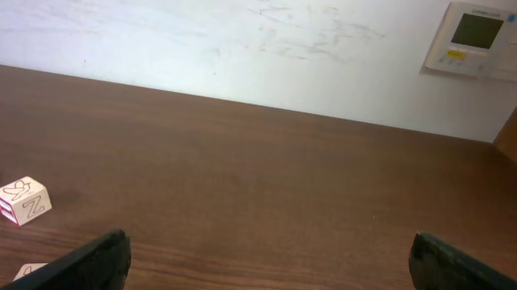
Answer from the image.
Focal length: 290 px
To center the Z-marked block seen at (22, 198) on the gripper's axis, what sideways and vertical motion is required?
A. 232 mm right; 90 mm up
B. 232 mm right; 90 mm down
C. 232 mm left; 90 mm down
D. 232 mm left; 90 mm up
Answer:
C
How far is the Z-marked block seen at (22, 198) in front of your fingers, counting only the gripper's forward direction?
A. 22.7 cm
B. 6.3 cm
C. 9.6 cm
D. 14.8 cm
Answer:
D
